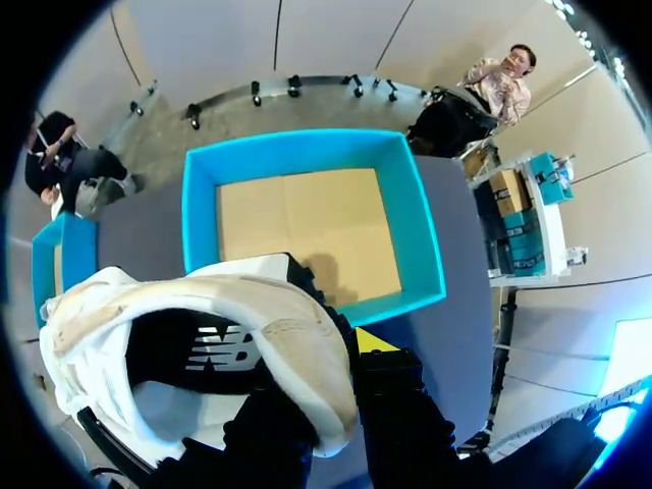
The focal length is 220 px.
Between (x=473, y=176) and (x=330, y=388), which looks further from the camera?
(x=473, y=176)

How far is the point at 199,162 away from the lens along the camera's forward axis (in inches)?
10.93

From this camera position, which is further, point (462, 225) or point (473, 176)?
point (473, 176)

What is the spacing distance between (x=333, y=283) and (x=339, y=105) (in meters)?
1.55

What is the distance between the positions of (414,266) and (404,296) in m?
0.06

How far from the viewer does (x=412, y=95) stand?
63.42 inches

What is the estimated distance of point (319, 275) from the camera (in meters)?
0.41

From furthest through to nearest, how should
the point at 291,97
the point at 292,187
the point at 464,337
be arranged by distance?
the point at 291,97
the point at 464,337
the point at 292,187

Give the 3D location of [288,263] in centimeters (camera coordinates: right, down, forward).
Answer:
(-3.2, 0.8, 13.2)

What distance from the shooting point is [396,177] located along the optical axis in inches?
15.24

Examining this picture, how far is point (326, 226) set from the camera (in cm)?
42.3

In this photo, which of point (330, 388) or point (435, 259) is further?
point (435, 259)

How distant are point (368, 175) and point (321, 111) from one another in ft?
4.12

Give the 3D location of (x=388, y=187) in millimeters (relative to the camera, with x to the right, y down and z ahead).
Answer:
(101, -130, 427)

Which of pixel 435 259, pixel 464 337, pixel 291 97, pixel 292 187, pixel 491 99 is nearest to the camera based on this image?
pixel 435 259

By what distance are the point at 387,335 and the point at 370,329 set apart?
4.4 centimetres

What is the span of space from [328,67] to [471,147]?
124.6 centimetres

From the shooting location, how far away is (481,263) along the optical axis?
518mm

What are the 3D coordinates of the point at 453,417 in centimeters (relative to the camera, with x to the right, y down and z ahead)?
(34.9, 51.2, 43.9)

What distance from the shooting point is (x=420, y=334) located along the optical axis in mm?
444

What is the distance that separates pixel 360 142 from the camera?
13.69 inches

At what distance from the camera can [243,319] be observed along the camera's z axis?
0.238ft

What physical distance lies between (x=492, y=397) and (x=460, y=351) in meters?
1.93
